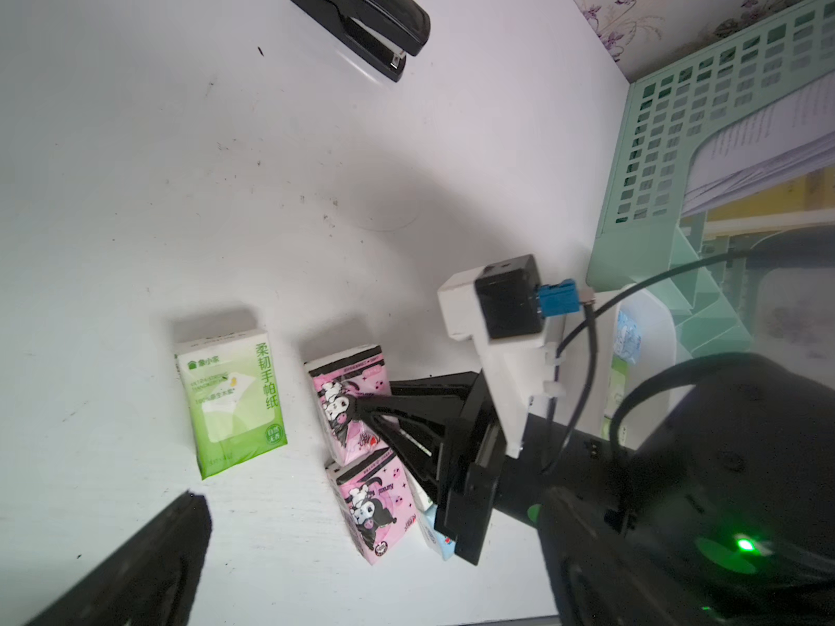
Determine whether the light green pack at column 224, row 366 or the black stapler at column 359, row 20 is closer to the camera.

the light green pack

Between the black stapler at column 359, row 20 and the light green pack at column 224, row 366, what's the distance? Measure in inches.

10 inches

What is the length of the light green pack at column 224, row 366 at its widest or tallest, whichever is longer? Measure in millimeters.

73 millimeters

